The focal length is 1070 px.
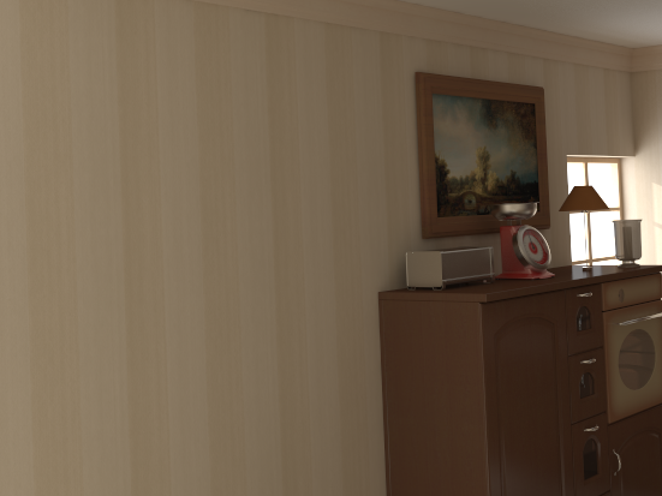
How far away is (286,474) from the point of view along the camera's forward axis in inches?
149

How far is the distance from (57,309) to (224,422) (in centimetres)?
74

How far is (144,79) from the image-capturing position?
10.9 feet

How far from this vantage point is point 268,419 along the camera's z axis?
372 cm

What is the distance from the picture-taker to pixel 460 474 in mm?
3933

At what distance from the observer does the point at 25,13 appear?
304 centimetres

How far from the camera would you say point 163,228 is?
339 cm

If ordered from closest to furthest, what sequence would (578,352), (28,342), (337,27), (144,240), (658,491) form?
(28,342)
(144,240)
(337,27)
(578,352)
(658,491)

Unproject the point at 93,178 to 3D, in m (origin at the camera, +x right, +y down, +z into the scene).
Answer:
(-0.70, -0.21, 3.20)

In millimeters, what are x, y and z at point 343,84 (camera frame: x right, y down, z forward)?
(45, -619, 4014)

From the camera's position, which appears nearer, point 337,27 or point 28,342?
point 28,342

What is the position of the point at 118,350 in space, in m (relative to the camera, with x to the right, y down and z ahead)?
(-0.63, 0.30, 3.27)

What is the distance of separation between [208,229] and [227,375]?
0.48 meters

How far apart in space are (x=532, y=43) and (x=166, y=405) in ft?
8.58

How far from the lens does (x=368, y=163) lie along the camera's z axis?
412 centimetres

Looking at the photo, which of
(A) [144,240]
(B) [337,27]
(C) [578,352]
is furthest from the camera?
(C) [578,352]

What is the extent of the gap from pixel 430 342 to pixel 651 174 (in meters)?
2.37

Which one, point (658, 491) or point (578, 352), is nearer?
point (578, 352)

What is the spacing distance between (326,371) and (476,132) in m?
1.35

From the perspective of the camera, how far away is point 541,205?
5.00m

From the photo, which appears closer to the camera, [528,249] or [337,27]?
[337,27]

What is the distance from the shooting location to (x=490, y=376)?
387 cm

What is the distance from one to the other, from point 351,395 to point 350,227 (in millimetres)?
627
